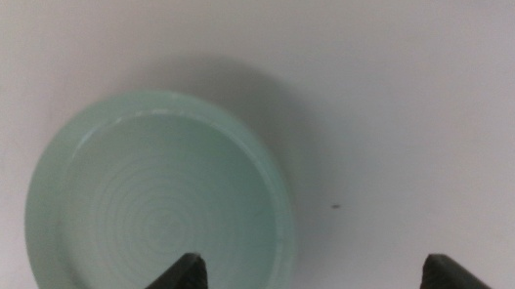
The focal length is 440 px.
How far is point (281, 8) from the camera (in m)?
0.279
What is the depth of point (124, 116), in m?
0.289
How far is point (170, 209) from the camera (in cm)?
29.5
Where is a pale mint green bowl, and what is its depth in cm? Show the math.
Pixel: (157, 185)
Endpoints: (27, 207), (292, 223)
Size in the image = √((292 − 27)² + (223 − 207)²) = 265 px
Real size ≈ 18.4 cm
Distance = focal length × real size ÷ size in the image = 440 × 18.4 ÷ 265 = 30.6 cm
